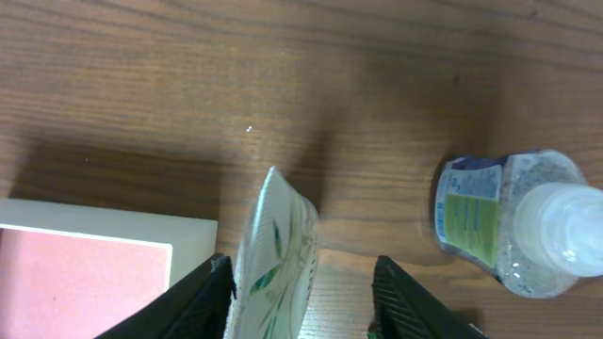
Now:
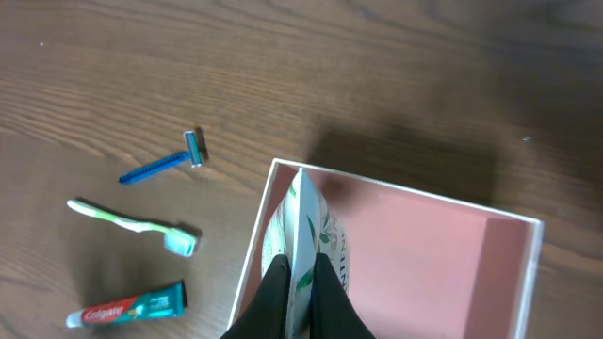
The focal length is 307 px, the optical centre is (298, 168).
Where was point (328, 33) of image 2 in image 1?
[21, 17]
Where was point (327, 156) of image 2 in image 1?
[39, 175]
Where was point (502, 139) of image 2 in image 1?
[227, 133]
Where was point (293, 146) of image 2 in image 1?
out of view
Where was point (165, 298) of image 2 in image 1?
out of view
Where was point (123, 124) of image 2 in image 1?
out of view
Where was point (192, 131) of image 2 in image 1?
out of view
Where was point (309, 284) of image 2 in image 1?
on the gripper
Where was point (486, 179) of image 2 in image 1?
[214, 179]
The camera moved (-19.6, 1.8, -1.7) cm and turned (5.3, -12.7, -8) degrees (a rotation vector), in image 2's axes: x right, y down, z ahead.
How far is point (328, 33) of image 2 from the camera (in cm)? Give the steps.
Same point in image 1: (21, 17)
Lens distortion: small
Without the rotation = (21, 17) rotated by (-5.3, 12.7, 8) degrees = (149, 43)
Shift in x = 149 − 328 = -179 px
Pixels from centre = 149 − 298 = -149 px
Depth = (focal length × move right − pixels from centre × move ahead) / shift = (307 × (-19.6) − (-149) × (-1.7)) / (-179) = (-6017.2 − 253.3) / (-179) = -6270.5 / (-179) = 35.0 cm
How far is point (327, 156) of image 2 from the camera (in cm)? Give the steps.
Same point in image 1: (39, 175)
Lens distortion: small
Without the rotation = (39, 175) rotated by (-5.3, 12.7, 8) degrees = (138, 174)
Shift in x = 138 − 327 = -189 px
Pixels from centre = 138 − 298 = -160 px
Depth = (focal length × move right − pixels from centre × move ahead) / shift = (307 × (-19.6) − (-160) × (-1.7)) / (-189) = (-6017.2 − 272) / (-189) = -6289.2 / (-189) = 33.3 cm
